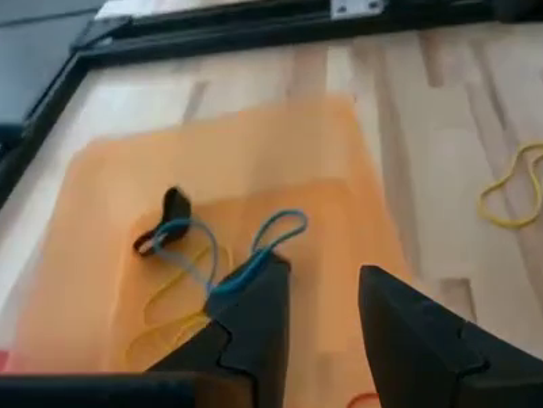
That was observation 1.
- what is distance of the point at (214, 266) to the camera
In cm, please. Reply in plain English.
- The depth at the point at (214, 266) is 29.0 cm.
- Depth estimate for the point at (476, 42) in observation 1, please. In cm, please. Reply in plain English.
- The point at (476, 42) in observation 1 is at a depth of 39.2 cm.
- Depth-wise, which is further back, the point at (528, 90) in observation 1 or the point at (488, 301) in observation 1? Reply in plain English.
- Of the pair the point at (528, 90) in observation 1 and the point at (488, 301) in observation 1, the one farther out is the point at (528, 90) in observation 1.
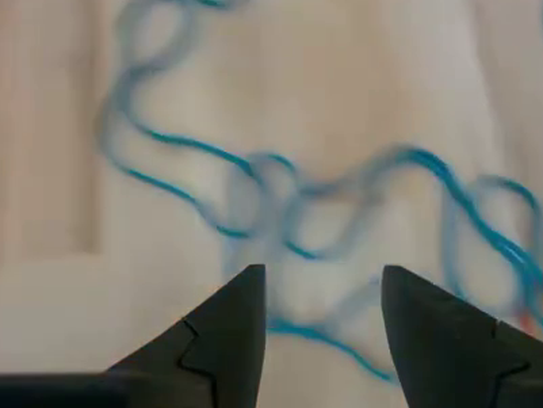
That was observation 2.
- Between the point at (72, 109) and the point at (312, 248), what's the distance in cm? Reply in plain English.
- The distance separating the point at (72, 109) and the point at (312, 248) is roughly 12.1 cm.
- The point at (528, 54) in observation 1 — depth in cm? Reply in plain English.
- The point at (528, 54) in observation 1 is at a depth of 36.6 cm.
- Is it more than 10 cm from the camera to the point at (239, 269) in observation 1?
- yes
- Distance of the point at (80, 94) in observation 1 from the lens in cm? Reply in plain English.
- From the lens, the point at (80, 94) in observation 1 is about 47.2 cm away.
